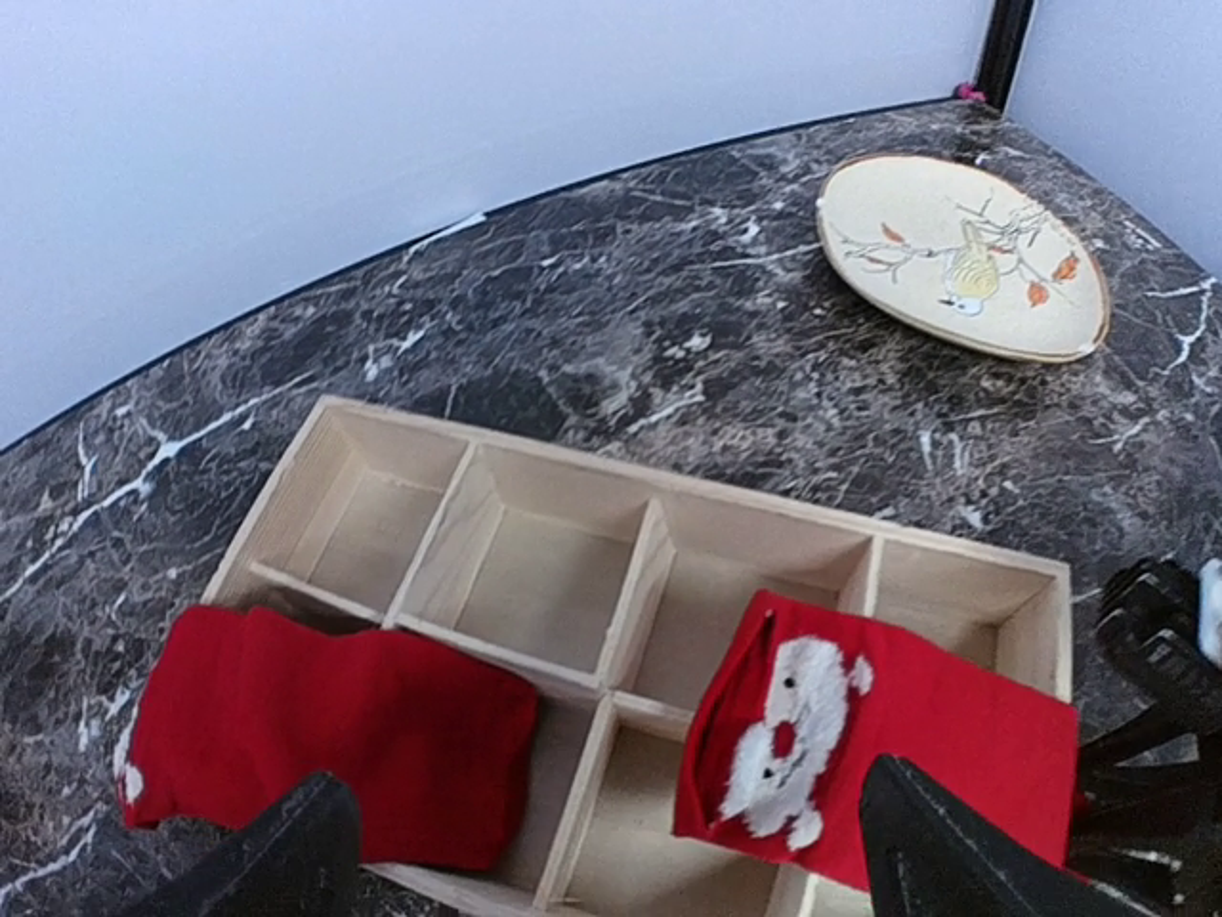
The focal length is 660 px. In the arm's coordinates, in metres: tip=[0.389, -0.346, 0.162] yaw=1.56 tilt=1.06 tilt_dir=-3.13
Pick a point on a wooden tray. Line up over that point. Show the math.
Wooden tray: at (600, 577)
Going straight down, the gripper lands at: (627, 849)
Offset right in the picture ≈ -0.007 m
Offset up in the picture ≈ 0.108 m
Picture right, in the arm's axes = (cos(yaw), sin(yaw)) = (cos(1.56), sin(1.56)) = (0.011, 1.000)
Picture up, in the arm's axes = (-sin(yaw), cos(yaw)) = (-1.000, 0.011)
Move = offset right × picture right + offset up × picture up = -0.007 × (0.011, 1.000) + 0.108 × (-1.000, 0.011) = (-0.108, -0.006) m
Target = tip + move = (0.389, -0.346) + (-0.108, -0.006) = (0.281, -0.352) m
Distance to move = √((-0.108)² + (-0.006)²) = 0.108 m
Lined up before moving (within 0.02 m)? 0.108 ≥ 0.02, so no
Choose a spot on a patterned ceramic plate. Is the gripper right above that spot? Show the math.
Patterned ceramic plate: at (936, 239)
Going straight down, the gripper lands at: (627, 849)
Offset right in the picture ≈ 0.212 m
Offset up in the picture ≈ 0.316 m
Picture right, in the arm's axes = (cos(yaw), sin(yaw)) = (cos(1.56), sin(1.56)) = (0.011, 1.000)
Picture up, in the arm's axes = (-sin(yaw), cos(yaw)) = (-1.000, 0.011)
Move = offset right × picture right + offset up × picture up = 0.212 × (0.011, 1.000) + 0.316 × (-1.000, 0.011) = (-0.314, 0.215) m
Target = tip + move = (0.389, -0.346) + (-0.314, 0.215) = (0.075, -0.131) m
Distance to move = √((-0.314)² + 0.215²) = 0.381 m
Lined up (within 0.02 m)? 0.381 ≥ 0.02, so no
